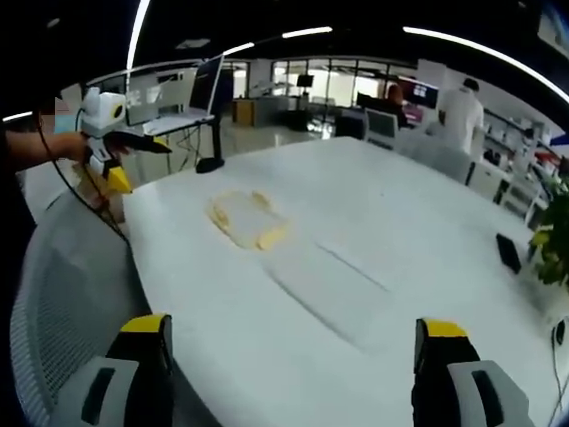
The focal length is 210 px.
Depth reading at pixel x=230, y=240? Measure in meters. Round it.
In this image, the depth of pixel x=230, y=240 is roughly 0.36m.

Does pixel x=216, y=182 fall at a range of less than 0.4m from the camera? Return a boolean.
False

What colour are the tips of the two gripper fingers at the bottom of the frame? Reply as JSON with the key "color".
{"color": "yellow"}

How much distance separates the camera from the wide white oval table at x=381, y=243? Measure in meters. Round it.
The wide white oval table at x=381, y=243 appears at a camera distance of 0.37m.

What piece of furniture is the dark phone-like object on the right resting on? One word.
Table

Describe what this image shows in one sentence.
A wide-angle view of a large table in an office, with gripper fingers at the bottom edge, a hand holding a similar gripper device on the left, and people in the background.

